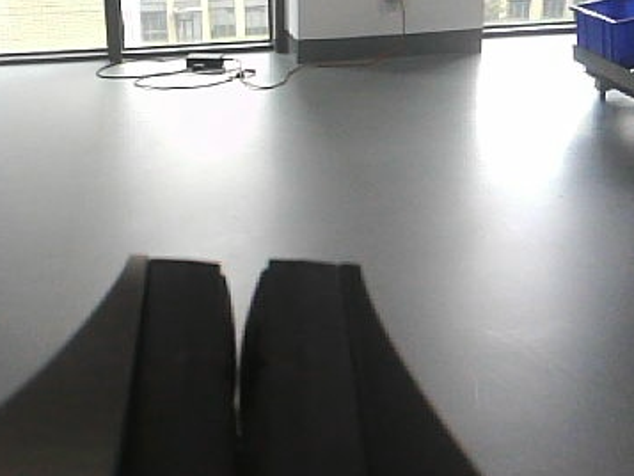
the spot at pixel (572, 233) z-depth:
2.24 metres.
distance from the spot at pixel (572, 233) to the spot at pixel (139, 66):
2.22 metres.
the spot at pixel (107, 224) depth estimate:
2.30 metres.
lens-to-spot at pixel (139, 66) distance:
3.80 metres.
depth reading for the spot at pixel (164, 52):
3.98 metres.
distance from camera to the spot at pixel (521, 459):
1.51 metres.
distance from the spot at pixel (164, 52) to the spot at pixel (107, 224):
1.89 metres.
